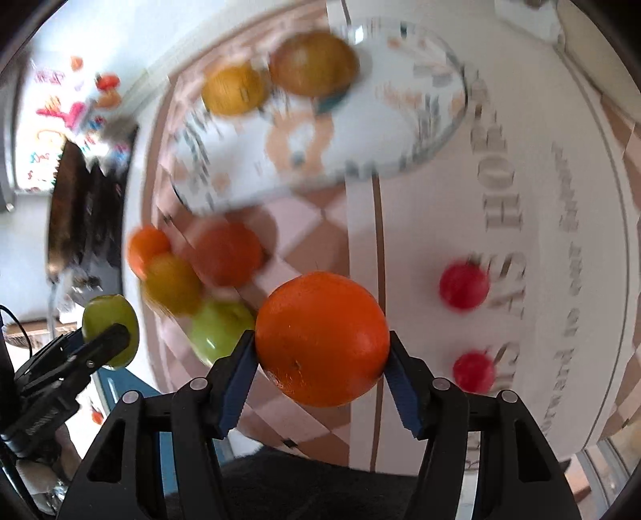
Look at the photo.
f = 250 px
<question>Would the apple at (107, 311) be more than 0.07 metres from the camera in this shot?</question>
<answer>yes</answer>
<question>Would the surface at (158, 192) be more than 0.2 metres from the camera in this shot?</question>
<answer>yes</answer>
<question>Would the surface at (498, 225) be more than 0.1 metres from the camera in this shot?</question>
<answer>yes</answer>
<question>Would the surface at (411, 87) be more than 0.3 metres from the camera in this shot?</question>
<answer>no</answer>
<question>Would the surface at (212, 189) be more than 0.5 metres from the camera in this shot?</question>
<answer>no</answer>
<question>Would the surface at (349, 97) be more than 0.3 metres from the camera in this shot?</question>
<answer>no</answer>
